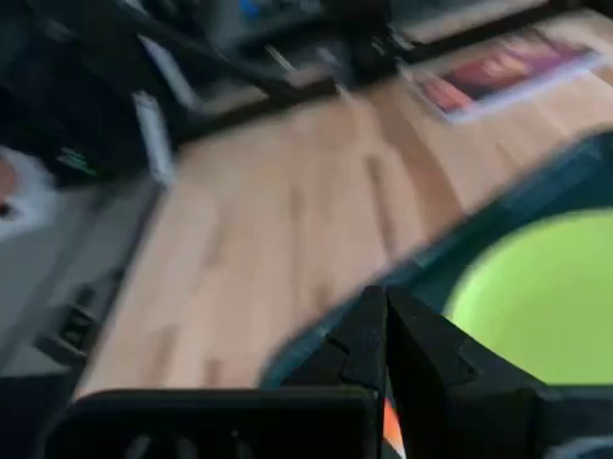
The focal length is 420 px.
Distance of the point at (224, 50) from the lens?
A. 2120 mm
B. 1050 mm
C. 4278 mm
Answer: B
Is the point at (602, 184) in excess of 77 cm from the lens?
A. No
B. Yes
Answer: A
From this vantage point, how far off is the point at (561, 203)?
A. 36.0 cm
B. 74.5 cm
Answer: A
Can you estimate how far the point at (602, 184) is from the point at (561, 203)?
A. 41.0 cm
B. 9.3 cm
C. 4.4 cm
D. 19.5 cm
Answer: C
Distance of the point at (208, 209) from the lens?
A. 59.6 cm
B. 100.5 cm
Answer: A
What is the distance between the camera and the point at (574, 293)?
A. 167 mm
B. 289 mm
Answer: B
